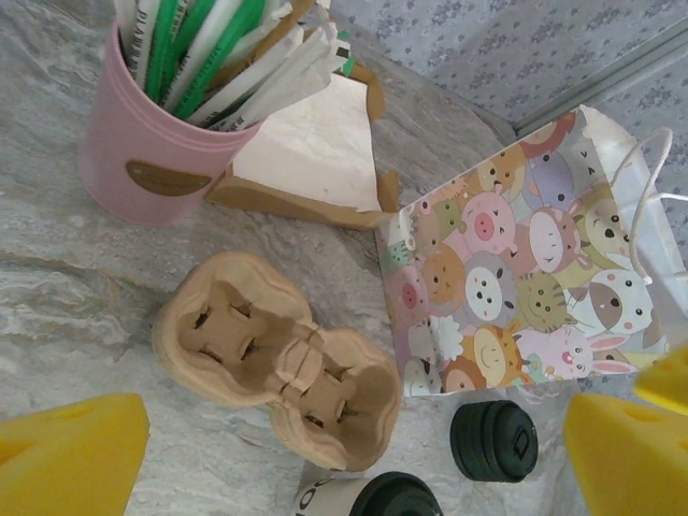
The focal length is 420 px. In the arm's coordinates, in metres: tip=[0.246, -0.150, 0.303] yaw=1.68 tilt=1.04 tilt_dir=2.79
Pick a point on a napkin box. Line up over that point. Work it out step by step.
Napkin box: pixel (313, 151)
Spot straight below the gripper: (116, 440)
Offset right in the image: about 0.131 m
Offset up in the image: about 0.301 m
Image right, in the arm's axes = (cos(yaw), sin(yaw)) = (cos(1.68), sin(1.68)) = (-0.109, 0.994)
Image up, in the arm's axes = (-sin(yaw), cos(yaw)) = (-0.994, -0.109)
Move = offset right * image right + offset up * image up = 0.131 * (-0.109, 0.994) + 0.301 * (-0.994, -0.109) = (-0.313, 0.097) m
Goal = tip + move = (0.246, -0.150) + (-0.313, 0.097) = (-0.067, -0.053) m
Distance to move = sqrt((-0.313)^2 + 0.097^2) = 0.328 m
Lined up to begin with (within 0.02 m)? 0.328 >= 0.02, so no
